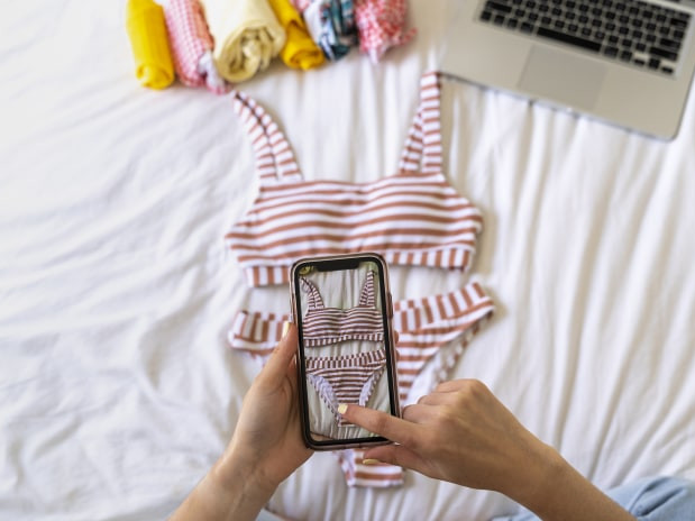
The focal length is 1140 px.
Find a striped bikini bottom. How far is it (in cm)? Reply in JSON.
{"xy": [413, 350], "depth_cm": 125.6}
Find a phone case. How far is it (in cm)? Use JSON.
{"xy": [344, 345], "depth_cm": 104.4}
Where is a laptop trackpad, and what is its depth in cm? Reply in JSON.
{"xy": [563, 78], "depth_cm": 138.0}
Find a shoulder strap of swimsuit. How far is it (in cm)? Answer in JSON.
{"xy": [424, 129], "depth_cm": 135.6}
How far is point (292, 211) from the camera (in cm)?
131.2
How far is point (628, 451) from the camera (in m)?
1.215
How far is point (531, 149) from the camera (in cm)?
134.9
